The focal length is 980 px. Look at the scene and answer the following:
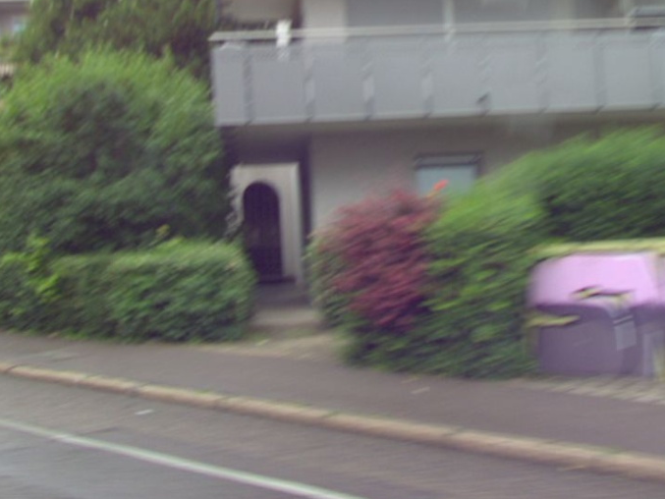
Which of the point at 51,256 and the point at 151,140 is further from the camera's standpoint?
the point at 151,140

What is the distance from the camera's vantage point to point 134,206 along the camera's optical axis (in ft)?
43.3

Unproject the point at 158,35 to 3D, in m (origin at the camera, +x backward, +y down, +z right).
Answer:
(-26.15, -5.59, -4.67)

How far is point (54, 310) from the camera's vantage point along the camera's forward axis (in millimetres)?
13238

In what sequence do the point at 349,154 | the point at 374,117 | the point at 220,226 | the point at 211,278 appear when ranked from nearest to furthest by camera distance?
the point at 211,278, the point at 374,117, the point at 349,154, the point at 220,226

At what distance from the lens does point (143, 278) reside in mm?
12202

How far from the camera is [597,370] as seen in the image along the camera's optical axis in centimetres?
925

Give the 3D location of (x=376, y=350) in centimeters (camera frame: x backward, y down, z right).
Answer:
(-998, 98, 44)

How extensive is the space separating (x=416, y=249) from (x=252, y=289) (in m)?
4.07

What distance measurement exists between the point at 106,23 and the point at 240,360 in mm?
18635

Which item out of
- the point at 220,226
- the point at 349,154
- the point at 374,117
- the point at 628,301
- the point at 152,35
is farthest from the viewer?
the point at 152,35

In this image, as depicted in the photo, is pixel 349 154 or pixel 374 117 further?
pixel 349 154

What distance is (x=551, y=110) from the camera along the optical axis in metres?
14.4

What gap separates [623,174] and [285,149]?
7.71 metres

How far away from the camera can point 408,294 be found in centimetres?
940

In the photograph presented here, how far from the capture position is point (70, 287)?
42.8ft

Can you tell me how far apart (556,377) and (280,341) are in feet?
13.3

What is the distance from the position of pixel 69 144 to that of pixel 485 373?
7.25 metres

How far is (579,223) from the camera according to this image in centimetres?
1004

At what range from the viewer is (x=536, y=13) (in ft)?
52.5

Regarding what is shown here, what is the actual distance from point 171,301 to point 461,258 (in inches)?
167

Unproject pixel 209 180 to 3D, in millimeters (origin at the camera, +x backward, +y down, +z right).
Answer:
(-15031, -1033, -1882)

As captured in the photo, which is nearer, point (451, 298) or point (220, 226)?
point (451, 298)
